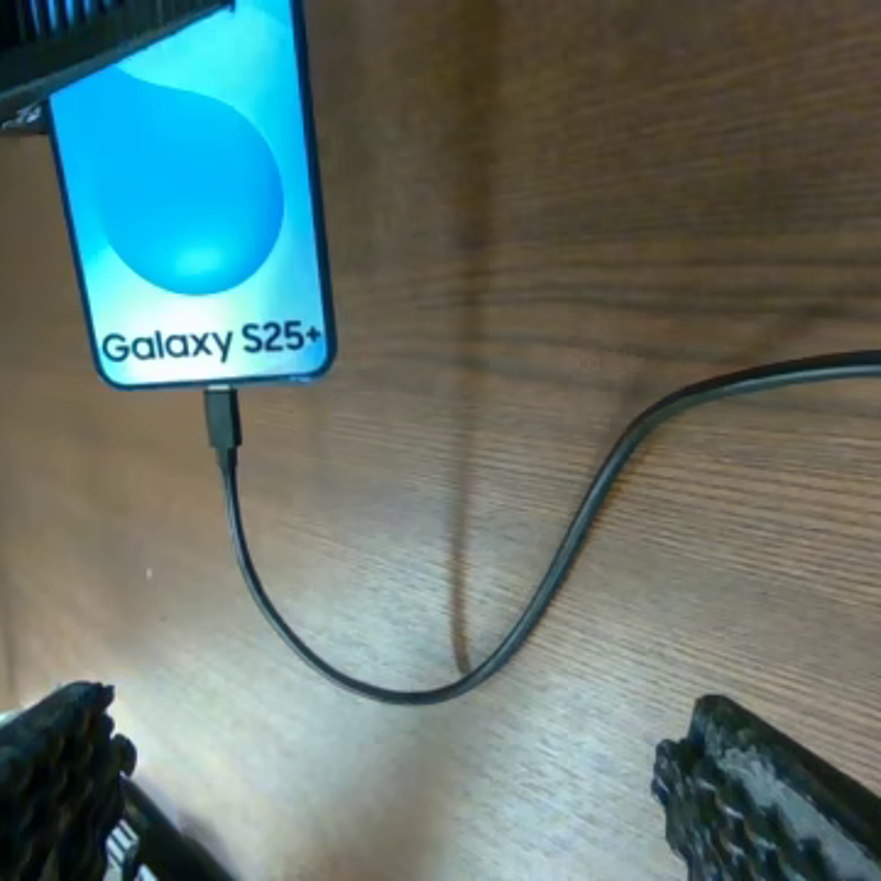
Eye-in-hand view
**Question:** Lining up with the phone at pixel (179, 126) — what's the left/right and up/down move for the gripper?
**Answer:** Getting the TCP in line with the phone takes 2.5 inches left and 2.3 inches up.

